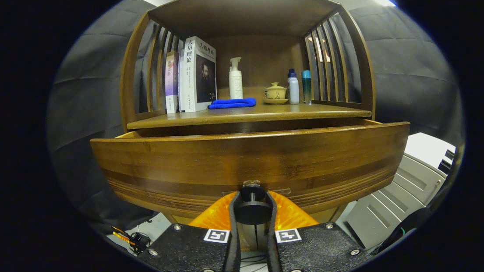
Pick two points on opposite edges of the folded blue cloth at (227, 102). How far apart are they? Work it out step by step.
Physical size ≈ 14.0 cm
Edges: (210, 104), (256, 101)
Size in pixels = √((256 - 210)² + (104 - 101)²) = 46 px
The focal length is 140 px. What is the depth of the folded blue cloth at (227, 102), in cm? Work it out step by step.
Distance from the camera = focal length × physical size / size in pixels = 140 × 14.0 / 46 = 42.6 cm
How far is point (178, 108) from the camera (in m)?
0.414
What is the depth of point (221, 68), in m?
0.517
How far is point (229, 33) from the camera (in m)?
0.449
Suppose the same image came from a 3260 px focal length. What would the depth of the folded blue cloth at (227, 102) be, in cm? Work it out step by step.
Distance from the camera = focal length × physical size / size in pixels = 3260 × 14.0 / 46 = 992.2 cm
